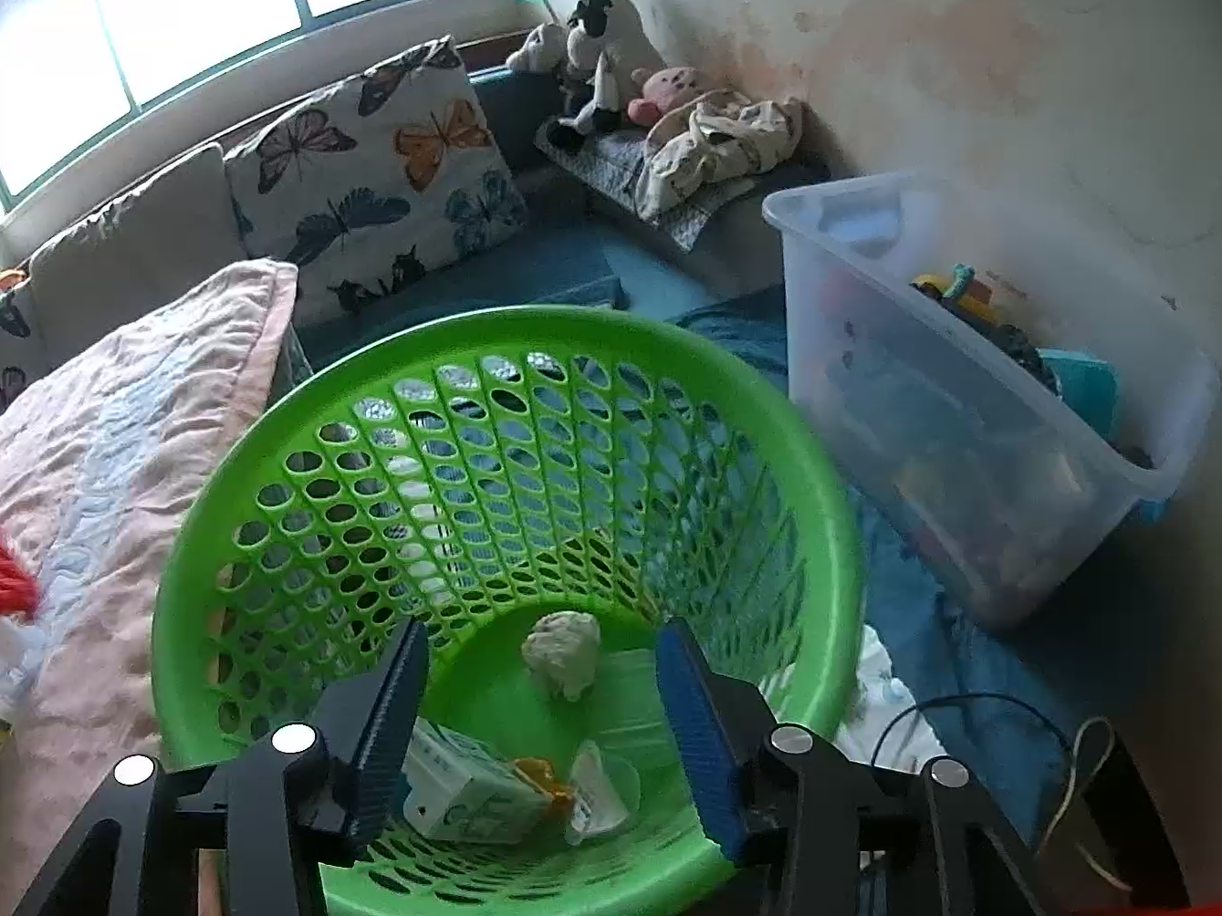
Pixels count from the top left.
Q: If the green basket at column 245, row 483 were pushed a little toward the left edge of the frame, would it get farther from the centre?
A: yes
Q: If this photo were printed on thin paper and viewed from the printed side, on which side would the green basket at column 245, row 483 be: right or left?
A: left
